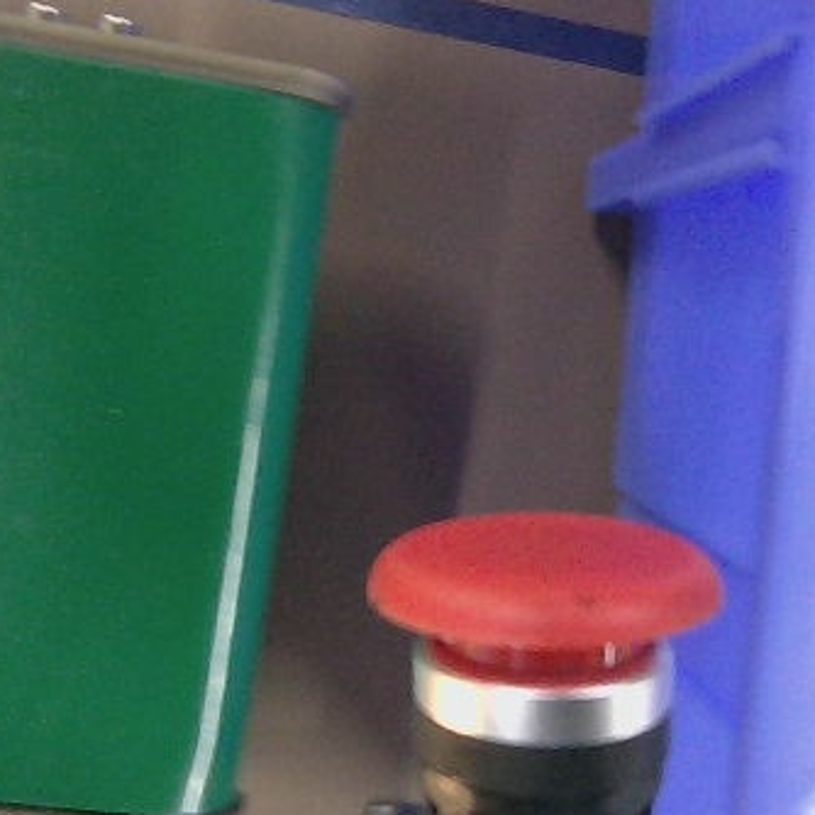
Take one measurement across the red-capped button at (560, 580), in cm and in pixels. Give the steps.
Physical span ~ 4.3 cm
Endpoints: (369, 580), (718, 580)
Span in pixels = 718 - 369 = 349 px
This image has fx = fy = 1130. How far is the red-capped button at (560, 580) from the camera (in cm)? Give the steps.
Distance from the camera = focal length * physical span / span in pixels = 1130 * 4.3 / 349 = 13.9 cm
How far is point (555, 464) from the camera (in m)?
0.309
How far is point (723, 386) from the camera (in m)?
0.210
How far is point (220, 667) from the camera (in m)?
0.236
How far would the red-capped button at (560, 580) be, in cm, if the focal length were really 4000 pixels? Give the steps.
Distance from the camera = focal length * physical span / span in pixels = 4000 * 4.3 / 349 = 49.3 cm
